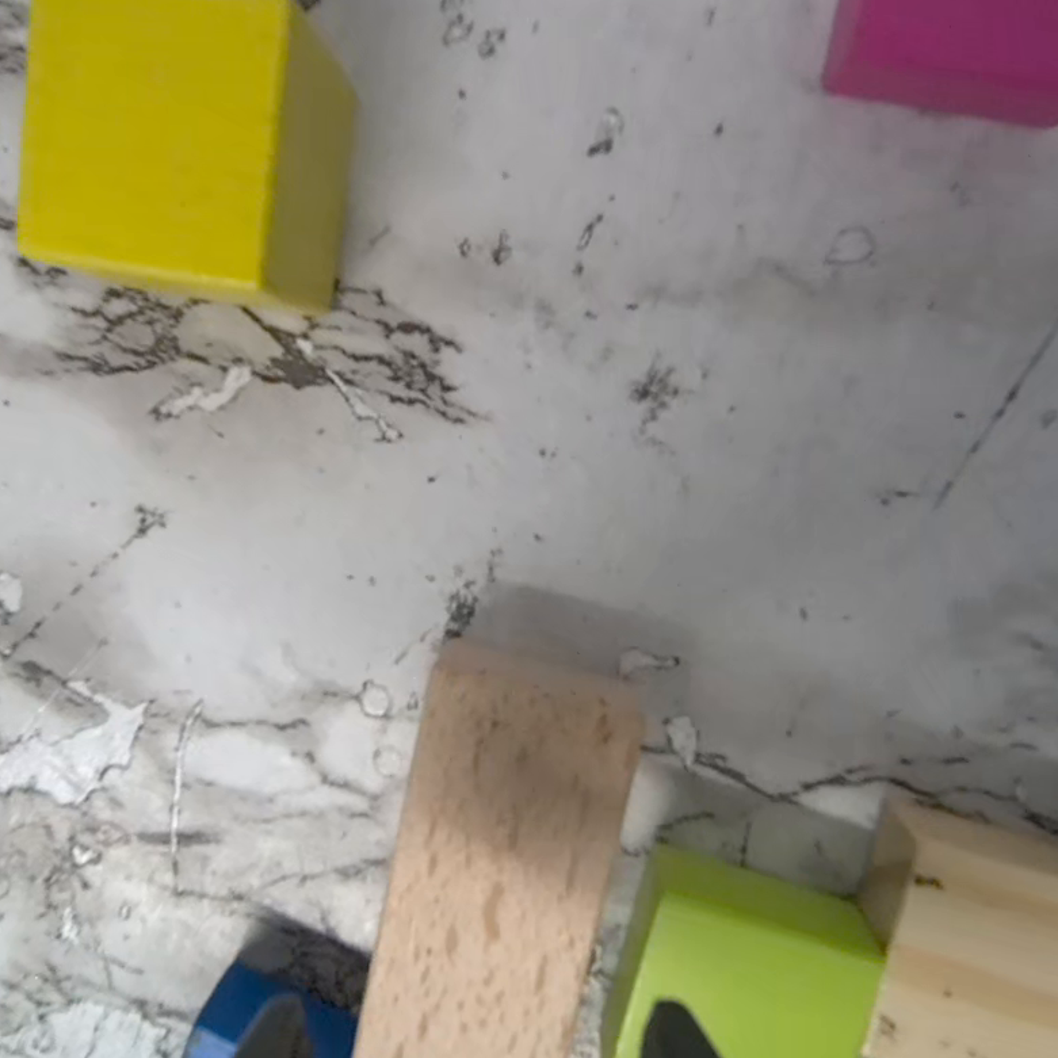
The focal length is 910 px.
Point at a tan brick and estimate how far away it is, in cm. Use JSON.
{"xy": [504, 883], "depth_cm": 12.4}
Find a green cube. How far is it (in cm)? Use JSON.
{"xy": [751, 981], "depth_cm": 12.0}
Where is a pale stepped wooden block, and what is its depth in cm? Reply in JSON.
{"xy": [1005, 954], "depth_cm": 11.6}
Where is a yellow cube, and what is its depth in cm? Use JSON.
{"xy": [172, 132], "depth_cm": 10.0}
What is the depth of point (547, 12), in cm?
12.2
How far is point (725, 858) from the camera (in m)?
0.134
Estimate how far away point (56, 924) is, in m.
0.147
